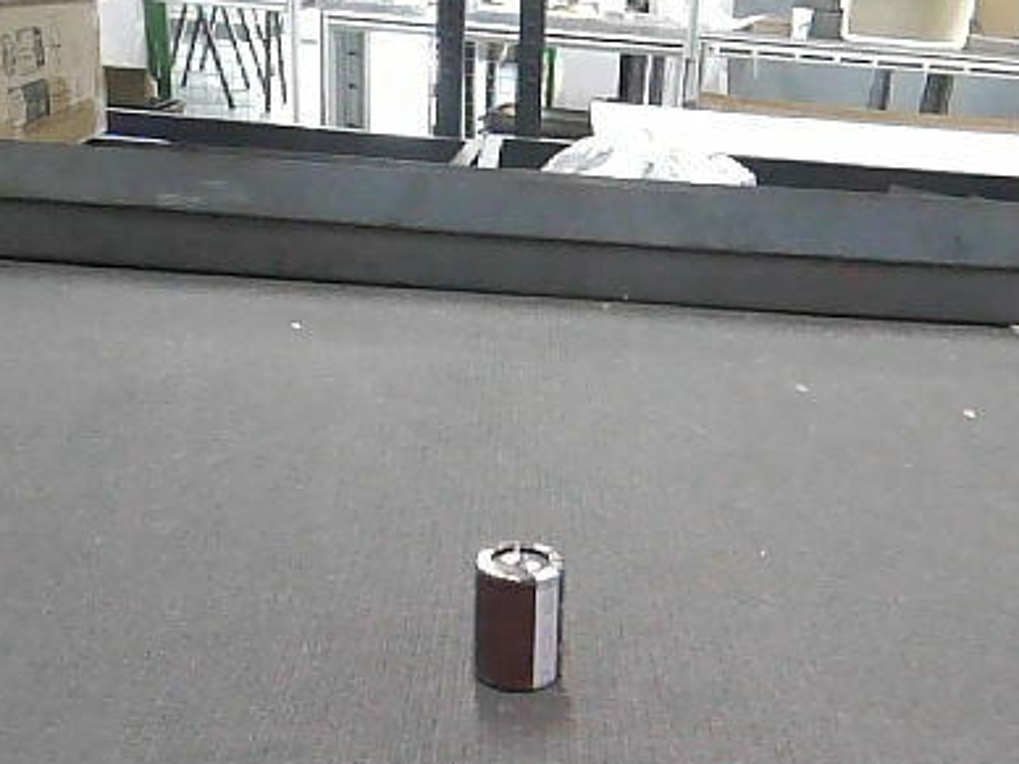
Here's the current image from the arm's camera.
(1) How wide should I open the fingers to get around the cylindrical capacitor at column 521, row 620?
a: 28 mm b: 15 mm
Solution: a: 28 mm
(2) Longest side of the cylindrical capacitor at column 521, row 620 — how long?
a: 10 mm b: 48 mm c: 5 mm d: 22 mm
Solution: b: 48 mm
